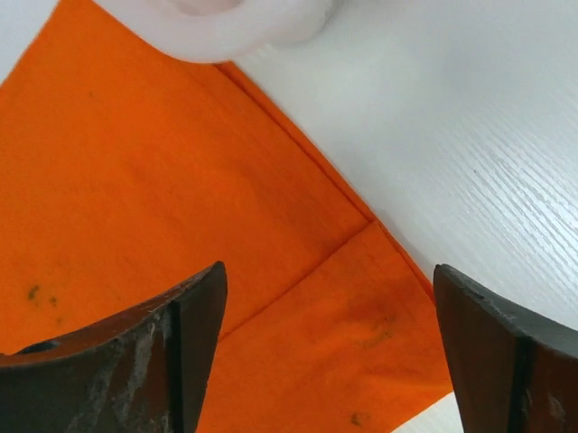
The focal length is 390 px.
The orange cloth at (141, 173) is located 16.3 cm from the end effector's fingertips.
